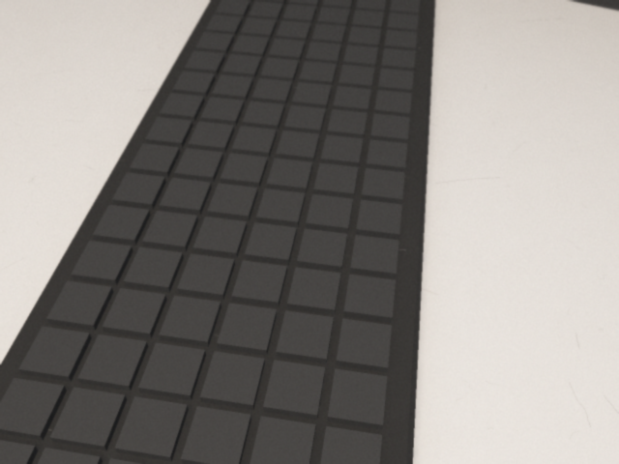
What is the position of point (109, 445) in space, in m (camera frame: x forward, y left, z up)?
(0.178, 0.057, -0.060)

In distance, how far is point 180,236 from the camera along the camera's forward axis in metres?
0.229

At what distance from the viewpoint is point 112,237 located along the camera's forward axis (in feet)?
0.751

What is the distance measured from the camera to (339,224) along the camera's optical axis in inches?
9.22

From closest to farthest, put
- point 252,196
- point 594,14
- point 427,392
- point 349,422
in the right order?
point 349,422, point 427,392, point 252,196, point 594,14

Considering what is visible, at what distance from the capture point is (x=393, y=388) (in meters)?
0.191

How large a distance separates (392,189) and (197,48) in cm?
13.9

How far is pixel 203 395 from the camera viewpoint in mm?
185

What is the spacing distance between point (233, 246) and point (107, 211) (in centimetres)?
5.2

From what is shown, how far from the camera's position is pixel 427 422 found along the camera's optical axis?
198 millimetres

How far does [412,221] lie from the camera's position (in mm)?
240

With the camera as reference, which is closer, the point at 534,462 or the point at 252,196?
the point at 534,462

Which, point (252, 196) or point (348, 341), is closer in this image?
point (348, 341)

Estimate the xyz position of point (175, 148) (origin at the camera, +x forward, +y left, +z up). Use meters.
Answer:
(0.264, 0.056, 0.035)

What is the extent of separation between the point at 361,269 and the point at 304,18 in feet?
0.587

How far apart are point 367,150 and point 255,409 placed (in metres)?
0.128

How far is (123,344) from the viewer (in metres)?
0.197

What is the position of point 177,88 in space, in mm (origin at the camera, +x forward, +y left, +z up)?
(295, 62, 67)

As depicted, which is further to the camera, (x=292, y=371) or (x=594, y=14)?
(x=594, y=14)

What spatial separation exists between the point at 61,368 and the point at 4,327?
45 millimetres

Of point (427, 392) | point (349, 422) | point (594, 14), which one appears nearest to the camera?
point (349, 422)

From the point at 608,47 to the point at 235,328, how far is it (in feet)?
0.925

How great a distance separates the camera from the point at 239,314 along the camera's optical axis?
8.09 inches
